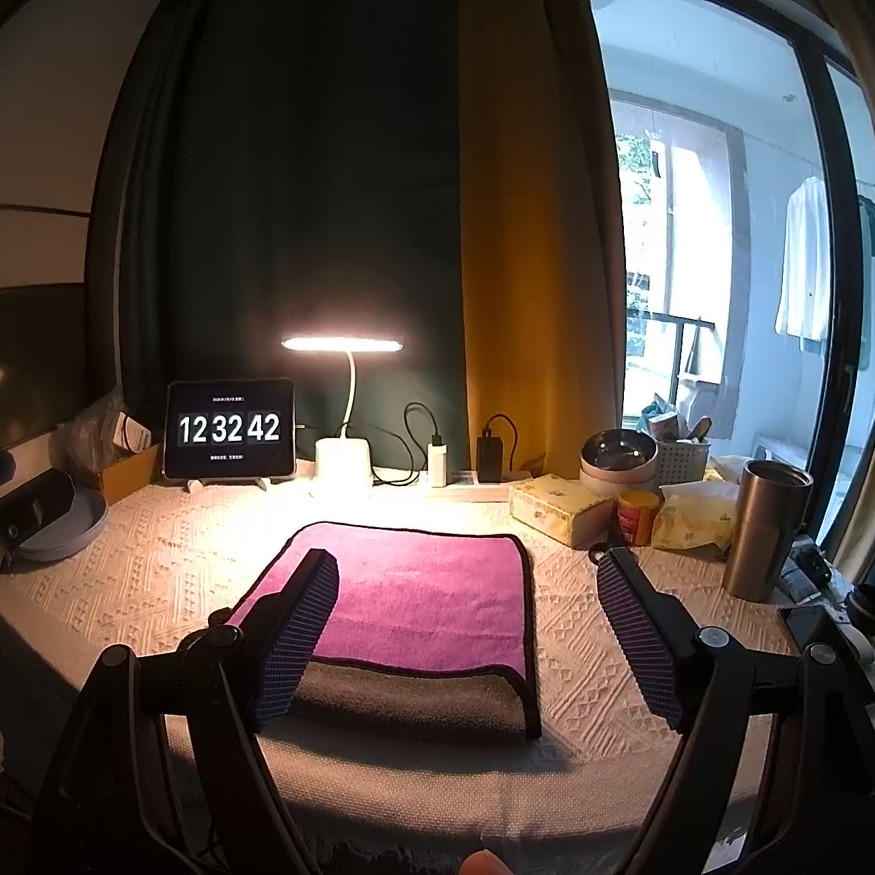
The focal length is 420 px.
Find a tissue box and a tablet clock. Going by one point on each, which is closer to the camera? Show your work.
Tissue box: pixel (561, 509), depth ≈ 52.5 cm
Tablet clock: pixel (228, 429), depth ≈ 64.0 cm
Compare the depths: 52.5 < 64.0
Closer to the camera: tissue box
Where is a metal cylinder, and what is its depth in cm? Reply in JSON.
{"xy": [774, 490], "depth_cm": 34.2}
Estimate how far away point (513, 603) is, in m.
0.41
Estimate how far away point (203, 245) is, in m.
0.60
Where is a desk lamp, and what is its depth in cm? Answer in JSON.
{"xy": [344, 466], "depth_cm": 66.0}
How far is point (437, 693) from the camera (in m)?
0.28
